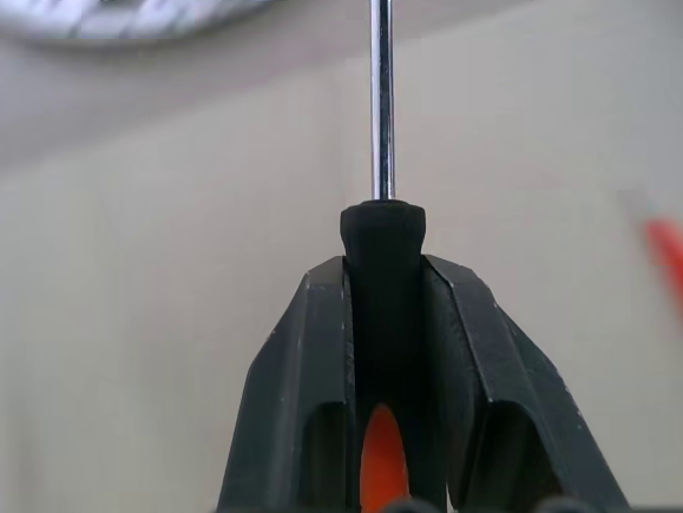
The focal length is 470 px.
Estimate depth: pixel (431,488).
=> 8.1cm
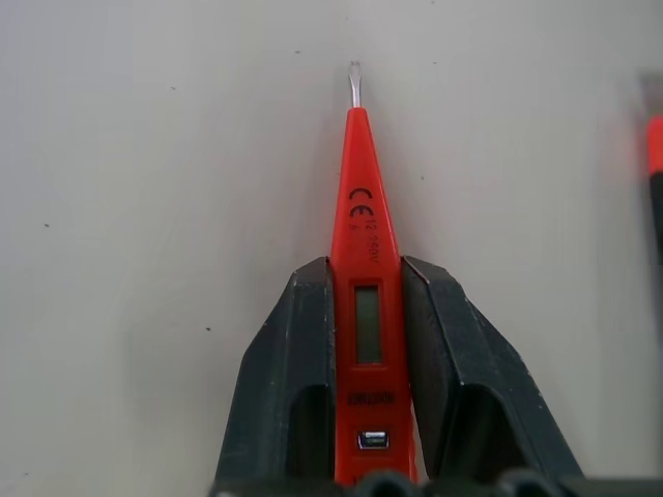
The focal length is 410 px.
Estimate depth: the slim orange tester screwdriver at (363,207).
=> 9.2cm
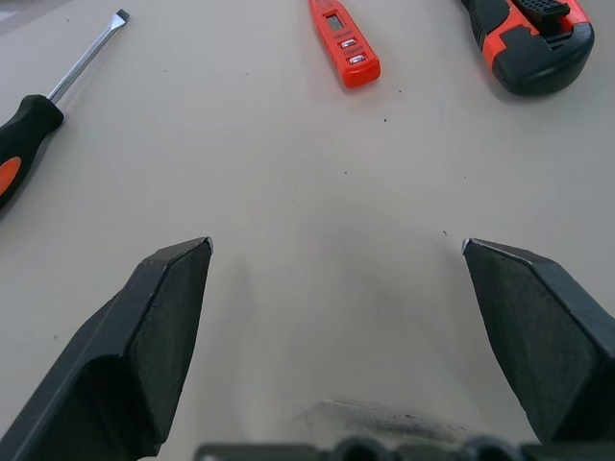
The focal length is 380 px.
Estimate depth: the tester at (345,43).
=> 16.0cm
